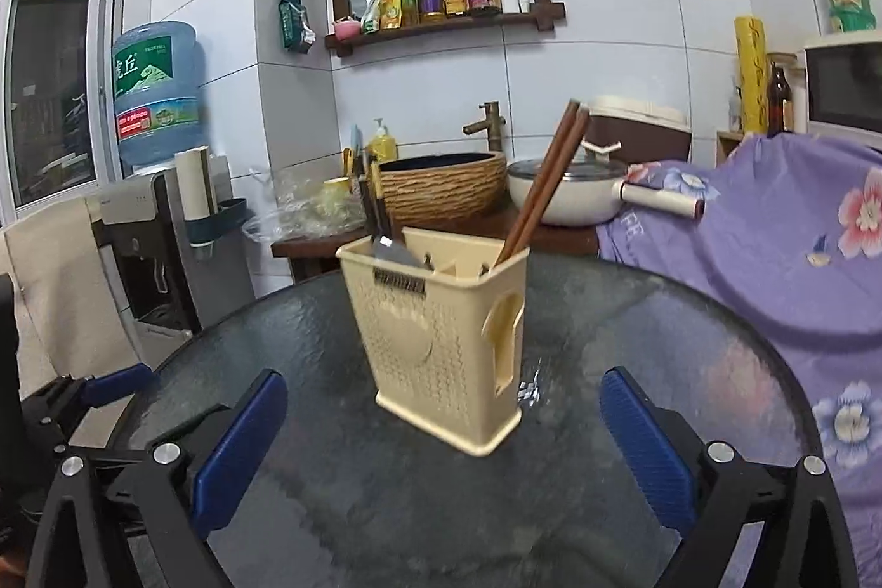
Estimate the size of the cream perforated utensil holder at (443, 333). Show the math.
True size ≈ 17.4 cm
Edges: (424, 430), (433, 231)
Size in the image = sqrt((433 - 424)^2 + (430 - 231)^2) = 199 px
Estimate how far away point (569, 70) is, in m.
1.054
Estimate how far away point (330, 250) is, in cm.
92.4
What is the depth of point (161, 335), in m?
0.889
